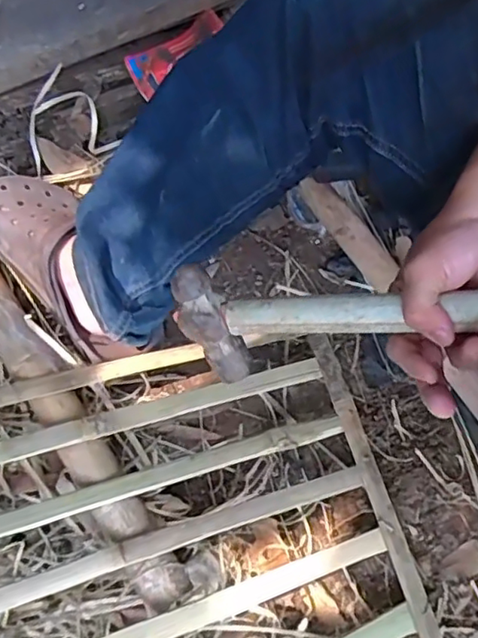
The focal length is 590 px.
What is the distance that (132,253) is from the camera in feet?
1.900

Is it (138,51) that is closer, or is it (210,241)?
(210,241)

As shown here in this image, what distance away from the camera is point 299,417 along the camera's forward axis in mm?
669

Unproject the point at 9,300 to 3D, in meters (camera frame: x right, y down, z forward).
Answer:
(-0.231, -0.022, 0.617)

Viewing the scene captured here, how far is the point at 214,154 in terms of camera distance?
0.496 metres

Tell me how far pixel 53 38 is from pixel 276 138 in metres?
0.358

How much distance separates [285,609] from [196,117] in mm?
464

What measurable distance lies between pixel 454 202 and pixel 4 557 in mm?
509

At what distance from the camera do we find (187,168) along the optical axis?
513 mm

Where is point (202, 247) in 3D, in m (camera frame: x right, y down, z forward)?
(-0.034, -0.070, 0.566)

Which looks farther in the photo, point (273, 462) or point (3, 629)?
point (273, 462)

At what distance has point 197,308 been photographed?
1.332ft

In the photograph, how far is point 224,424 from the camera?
66.1 centimetres

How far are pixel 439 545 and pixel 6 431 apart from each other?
452mm

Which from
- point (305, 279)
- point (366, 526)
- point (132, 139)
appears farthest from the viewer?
point (305, 279)

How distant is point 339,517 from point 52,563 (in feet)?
0.921

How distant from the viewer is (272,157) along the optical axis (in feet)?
1.579

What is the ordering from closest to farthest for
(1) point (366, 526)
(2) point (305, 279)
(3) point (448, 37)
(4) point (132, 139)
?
(3) point (448, 37), (4) point (132, 139), (1) point (366, 526), (2) point (305, 279)

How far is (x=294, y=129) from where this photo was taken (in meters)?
0.467

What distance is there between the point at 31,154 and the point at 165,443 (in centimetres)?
39.0

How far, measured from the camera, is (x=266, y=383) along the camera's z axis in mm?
644

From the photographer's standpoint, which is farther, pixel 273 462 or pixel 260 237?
pixel 260 237

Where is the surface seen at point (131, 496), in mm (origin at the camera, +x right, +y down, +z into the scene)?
(-100, 164, 586)
